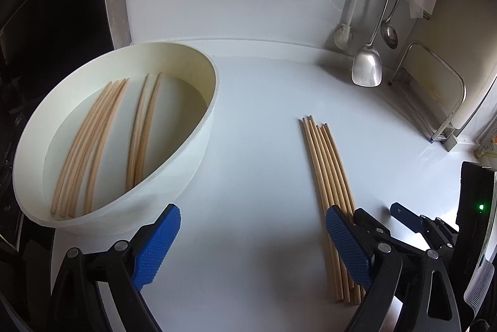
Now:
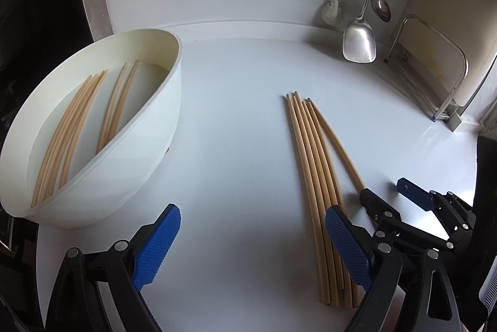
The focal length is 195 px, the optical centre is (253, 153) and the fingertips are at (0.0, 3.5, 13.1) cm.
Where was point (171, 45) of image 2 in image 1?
[199, 63]
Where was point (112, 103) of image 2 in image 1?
[140, 114]
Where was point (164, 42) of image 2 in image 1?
[190, 59]
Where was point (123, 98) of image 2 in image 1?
[151, 110]
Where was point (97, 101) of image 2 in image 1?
[122, 110]
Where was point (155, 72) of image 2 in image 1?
[182, 87]
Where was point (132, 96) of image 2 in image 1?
[160, 109]
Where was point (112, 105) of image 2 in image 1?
[140, 116]
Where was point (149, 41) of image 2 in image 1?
[174, 55]
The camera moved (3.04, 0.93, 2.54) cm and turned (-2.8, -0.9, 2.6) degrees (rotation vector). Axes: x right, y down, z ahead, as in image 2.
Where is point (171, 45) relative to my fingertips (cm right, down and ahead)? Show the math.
Same point in image 1: (199, 63)
Lens distortion: too large to triangulate
Depth: about 19.1 cm
Right of the camera: about -9.8 cm
Down from the camera: about -12.9 cm
From the fingertips = (right, down, depth) - fingertips = (-9.8, -12.9, 19.1) - (0.0, 3.5, 13.1) = (-9.8, -16.4, 6.0) cm
Would closing now pinch that exact spot? no
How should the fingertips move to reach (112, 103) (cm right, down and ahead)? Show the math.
Same point in image 1: (140, 114)
Lens distortion: too large to triangulate
Depth: about 18.6 cm
Right of the camera: about -17.1 cm
Down from the camera: about -6.1 cm
From the fingertips = (right, down, depth) - fingertips = (-17.1, -6.1, 18.6) - (0.0, 3.5, 13.1) = (-17.1, -9.6, 5.5) cm
Would closing now pinch that exact spot? no
